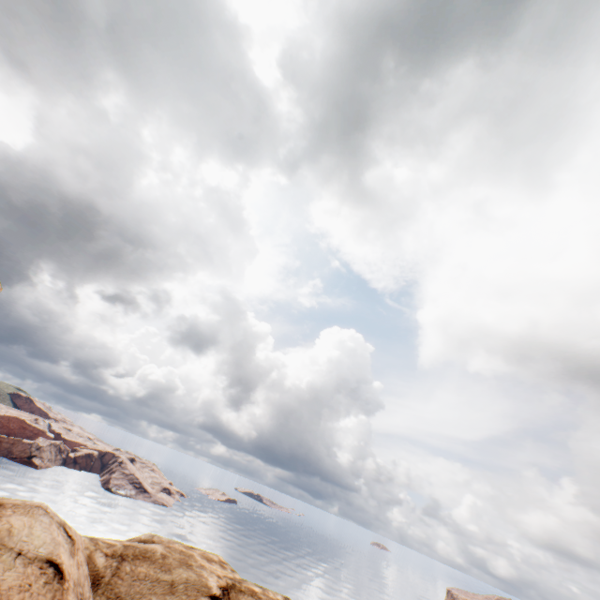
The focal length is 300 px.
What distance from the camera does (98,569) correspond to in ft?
17.3

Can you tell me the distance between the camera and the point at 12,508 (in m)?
3.92

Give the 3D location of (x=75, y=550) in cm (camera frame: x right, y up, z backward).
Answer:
(-309, -345, -413)

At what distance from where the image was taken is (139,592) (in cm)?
516

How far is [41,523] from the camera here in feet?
12.9

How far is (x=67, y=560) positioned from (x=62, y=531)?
1.89 feet

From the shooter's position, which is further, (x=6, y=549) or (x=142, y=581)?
(x=142, y=581)

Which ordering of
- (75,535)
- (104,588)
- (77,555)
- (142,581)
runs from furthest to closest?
(142,581) > (104,588) > (75,535) > (77,555)

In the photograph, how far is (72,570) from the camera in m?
3.76

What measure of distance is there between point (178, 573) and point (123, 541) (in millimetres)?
1622

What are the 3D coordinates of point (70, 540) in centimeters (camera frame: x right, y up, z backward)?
(-320, -336, -419)

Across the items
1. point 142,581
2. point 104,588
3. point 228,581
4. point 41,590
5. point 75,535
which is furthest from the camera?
point 228,581

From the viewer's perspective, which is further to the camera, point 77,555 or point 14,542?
point 77,555

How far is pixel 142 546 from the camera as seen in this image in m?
6.19

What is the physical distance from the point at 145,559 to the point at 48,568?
3.28 meters

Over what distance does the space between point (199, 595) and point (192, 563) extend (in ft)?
3.87

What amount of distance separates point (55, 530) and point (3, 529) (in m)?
0.70

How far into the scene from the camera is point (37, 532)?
3.75 m

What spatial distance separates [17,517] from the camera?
12.4ft

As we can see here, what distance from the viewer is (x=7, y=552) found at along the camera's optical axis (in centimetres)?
321

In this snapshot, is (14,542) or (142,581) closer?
(14,542)

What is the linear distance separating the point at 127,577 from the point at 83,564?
5.60 ft

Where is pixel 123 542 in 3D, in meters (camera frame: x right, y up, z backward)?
(-3.71, -5.08, -6.29)
